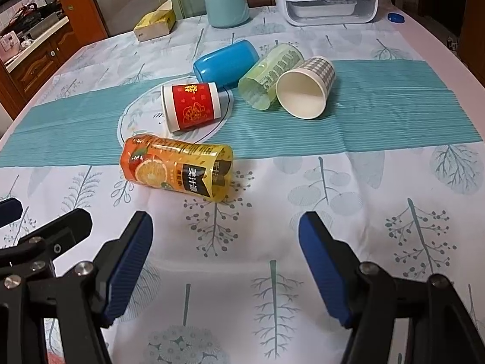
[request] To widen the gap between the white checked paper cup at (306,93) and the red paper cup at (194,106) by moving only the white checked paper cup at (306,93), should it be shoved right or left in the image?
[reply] right
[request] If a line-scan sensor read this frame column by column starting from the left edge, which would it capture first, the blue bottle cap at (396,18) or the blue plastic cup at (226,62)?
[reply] the blue plastic cup
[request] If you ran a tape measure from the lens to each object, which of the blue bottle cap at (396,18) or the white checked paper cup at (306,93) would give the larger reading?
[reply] the blue bottle cap
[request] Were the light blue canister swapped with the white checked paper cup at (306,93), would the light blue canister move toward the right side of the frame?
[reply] yes
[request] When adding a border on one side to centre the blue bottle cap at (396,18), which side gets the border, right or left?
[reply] right
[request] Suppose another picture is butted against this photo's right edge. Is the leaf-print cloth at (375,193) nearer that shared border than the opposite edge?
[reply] yes
